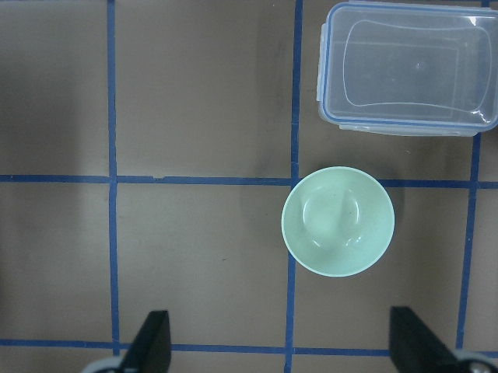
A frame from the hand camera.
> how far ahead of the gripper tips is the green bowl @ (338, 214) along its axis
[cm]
I'd say 32 centimetres.
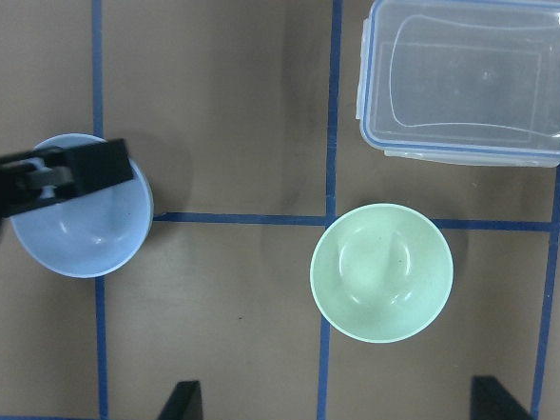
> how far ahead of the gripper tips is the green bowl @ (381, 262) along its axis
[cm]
I'd say 30 centimetres.
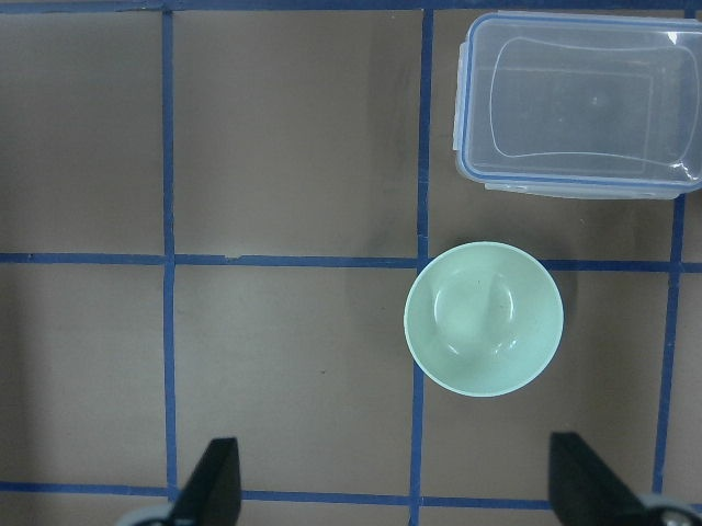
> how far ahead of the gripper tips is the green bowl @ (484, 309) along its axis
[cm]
I'd say 32 centimetres.
